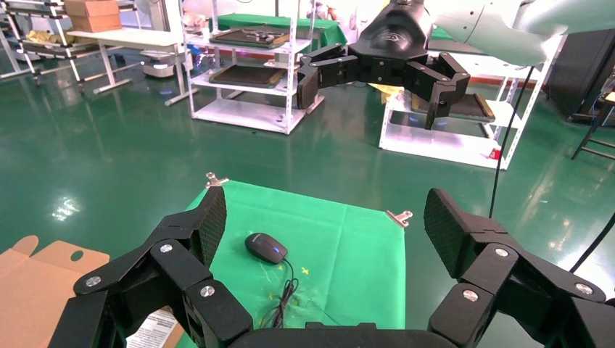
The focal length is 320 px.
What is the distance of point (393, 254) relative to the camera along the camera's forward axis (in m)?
0.75

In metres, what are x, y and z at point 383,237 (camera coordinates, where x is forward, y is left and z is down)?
(0.798, -0.190, 0.151)

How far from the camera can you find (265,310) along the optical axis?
616mm

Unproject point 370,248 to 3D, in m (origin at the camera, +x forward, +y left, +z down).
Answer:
(0.766, -0.150, 0.171)

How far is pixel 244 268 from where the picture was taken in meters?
0.70

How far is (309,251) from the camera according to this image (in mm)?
748

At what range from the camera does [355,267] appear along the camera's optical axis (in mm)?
715

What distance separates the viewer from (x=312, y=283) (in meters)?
0.68

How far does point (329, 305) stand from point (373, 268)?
14.2cm

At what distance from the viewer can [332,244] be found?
769mm

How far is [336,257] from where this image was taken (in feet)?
2.41

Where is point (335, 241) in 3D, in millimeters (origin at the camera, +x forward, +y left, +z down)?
(781, -67, 156)

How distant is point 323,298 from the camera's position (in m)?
0.65
